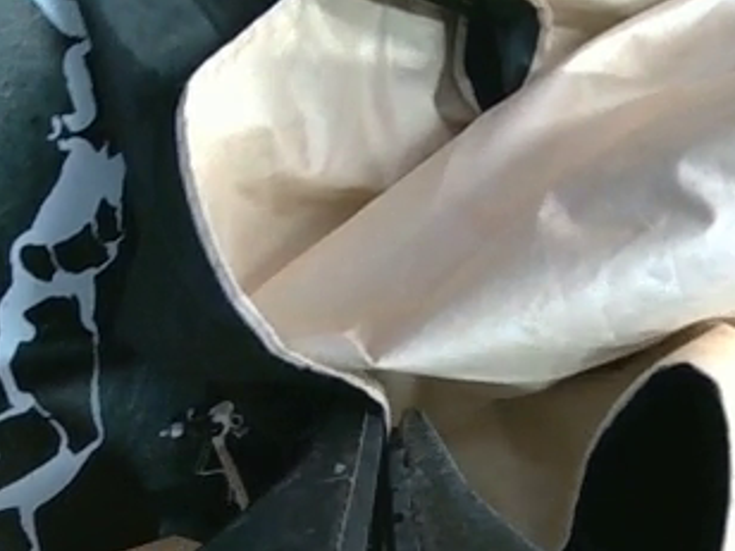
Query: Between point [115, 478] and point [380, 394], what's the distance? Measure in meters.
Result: ~0.049m.
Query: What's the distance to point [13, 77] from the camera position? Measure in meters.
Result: ~0.142m.
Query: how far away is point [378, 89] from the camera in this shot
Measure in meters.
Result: ~0.177m.
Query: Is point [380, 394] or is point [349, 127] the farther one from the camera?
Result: Point [349, 127].
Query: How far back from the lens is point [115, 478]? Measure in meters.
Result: ~0.169m.
